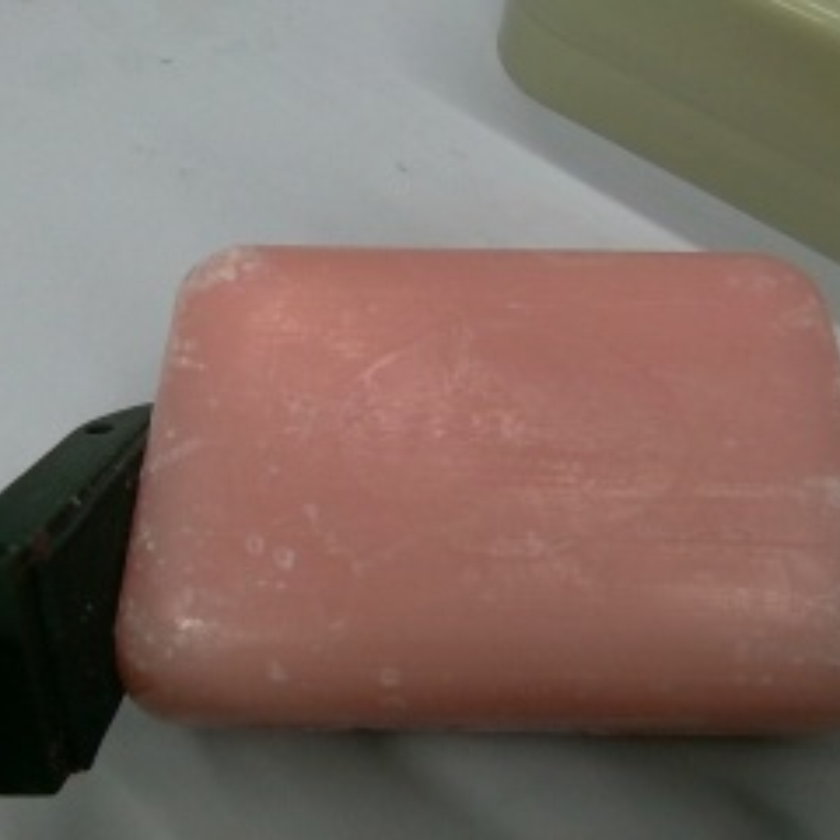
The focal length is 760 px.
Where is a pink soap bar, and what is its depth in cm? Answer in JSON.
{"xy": [512, 516], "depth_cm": 6.9}
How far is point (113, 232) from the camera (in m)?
0.12
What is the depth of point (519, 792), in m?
0.09
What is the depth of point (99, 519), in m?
0.07
